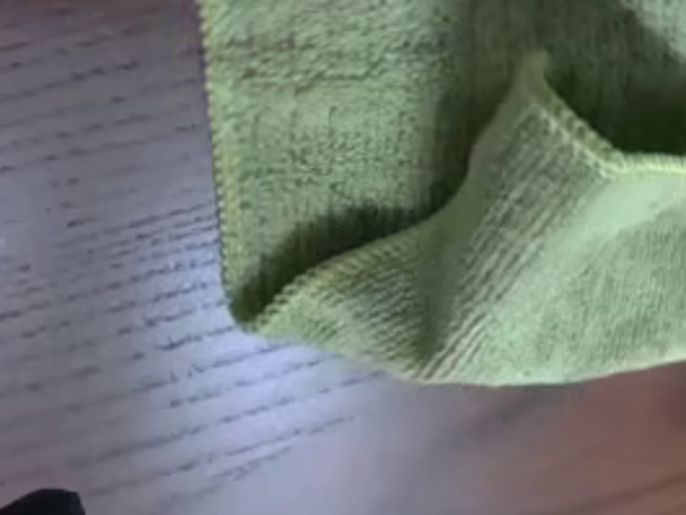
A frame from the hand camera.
Question: How much farther from the viewer is the spot at (343, 278) than the spot at (11, 104) in cm? Number only.
Answer: 3.1

Question: How much further away from here is the spot at (376, 309) than the spot at (14, 208) in cm? Number only.
Answer: 2.7

Question: how far between the spot at (179, 159) and the spot at (14, 208)
Use cm. Number only.
Answer: 3.1

Question: The spot at (179, 159) or the spot at (653, 329): which one is nearer the camera?
Answer: spot at (179, 159)

Question: Tell me how far into the scene the spot at (425, 195) sits, measured from the camera. Use cm. Number only.
Answer: 18.6

